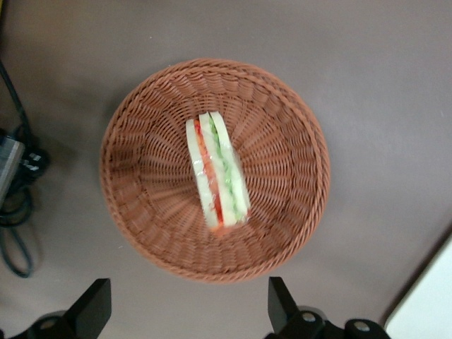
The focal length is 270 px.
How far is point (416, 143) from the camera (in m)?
0.374
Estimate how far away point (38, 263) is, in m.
0.455
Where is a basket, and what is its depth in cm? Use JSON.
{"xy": [133, 140], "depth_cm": 36.7}
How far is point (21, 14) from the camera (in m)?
0.365
